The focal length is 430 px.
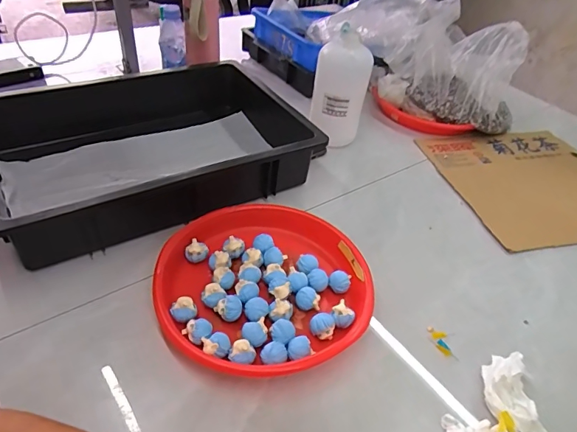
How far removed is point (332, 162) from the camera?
0.771 meters

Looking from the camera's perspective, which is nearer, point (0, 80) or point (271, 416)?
point (271, 416)

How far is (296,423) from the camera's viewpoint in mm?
421

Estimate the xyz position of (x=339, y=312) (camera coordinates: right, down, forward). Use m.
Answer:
(0.058, 0.110, 0.492)

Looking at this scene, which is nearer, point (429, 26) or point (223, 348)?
point (223, 348)

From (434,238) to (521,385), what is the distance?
9.38 inches

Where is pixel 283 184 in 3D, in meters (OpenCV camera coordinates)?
(-0.007, -0.049, 0.675)

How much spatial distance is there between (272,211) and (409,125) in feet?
1.402

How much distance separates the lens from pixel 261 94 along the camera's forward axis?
0.813m

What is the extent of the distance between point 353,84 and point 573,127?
56.7 cm

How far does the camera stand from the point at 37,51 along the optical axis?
1010 millimetres

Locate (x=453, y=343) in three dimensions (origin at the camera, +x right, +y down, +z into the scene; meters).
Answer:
(0.194, 0.151, 0.509)

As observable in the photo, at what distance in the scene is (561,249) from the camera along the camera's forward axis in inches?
25.42

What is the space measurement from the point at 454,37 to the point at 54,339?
3.320 feet

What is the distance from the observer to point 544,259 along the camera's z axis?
62.6cm

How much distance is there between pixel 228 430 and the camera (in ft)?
1.343

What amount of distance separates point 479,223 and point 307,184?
27.5 centimetres

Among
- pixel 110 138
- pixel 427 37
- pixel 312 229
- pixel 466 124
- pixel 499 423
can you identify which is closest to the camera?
pixel 499 423

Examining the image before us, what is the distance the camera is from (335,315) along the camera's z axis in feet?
1.613

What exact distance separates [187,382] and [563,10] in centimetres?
218.2

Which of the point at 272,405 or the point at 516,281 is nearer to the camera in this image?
the point at 272,405

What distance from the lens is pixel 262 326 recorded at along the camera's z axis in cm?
46.7

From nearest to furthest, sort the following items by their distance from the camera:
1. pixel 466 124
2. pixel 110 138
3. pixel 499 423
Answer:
pixel 499 423 → pixel 110 138 → pixel 466 124
